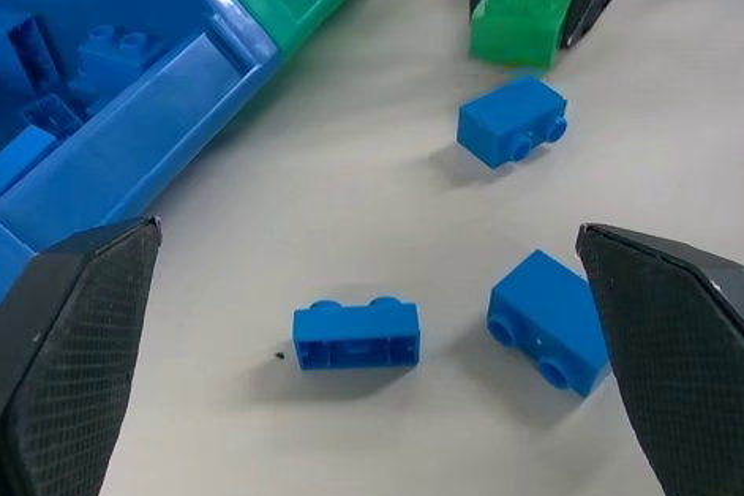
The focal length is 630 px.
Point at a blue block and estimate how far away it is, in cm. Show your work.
Location: (335, 335)
Edge pixels: (292, 336), (419, 331)
Apparent size = sqrt((419 - 292)^2 + (336 - 331)^2) = 127 px
Actual size ≈ 3.2 cm
Distance = focal length * actual size / apparent size = 630 * 3.2 / 127 = 15.9 cm
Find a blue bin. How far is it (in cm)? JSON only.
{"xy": [37, 54], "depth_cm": 25.8}
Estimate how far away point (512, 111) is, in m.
0.213
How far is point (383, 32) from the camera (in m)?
0.279
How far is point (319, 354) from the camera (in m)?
0.164
